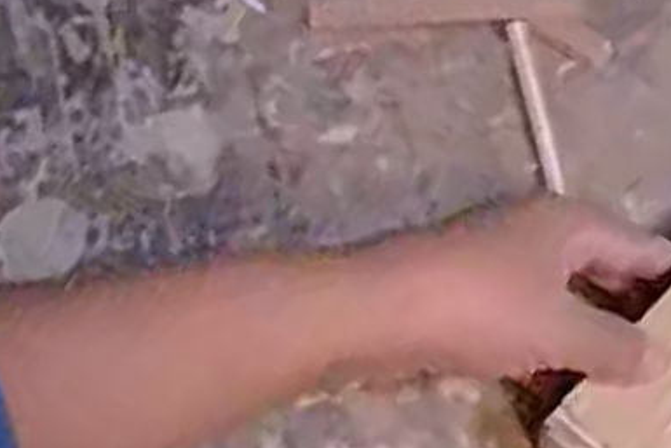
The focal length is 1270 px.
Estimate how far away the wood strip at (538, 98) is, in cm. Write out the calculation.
Opposite edges: (513, 21), (557, 195)
True size ≈ 7.8 cm
Apparent size = √((557 - 513)² + (195 - 21)²) = 179 px
Depth = focal length · true size / apparent size = 1270 · 7.8 / 179 = 55.3 cm
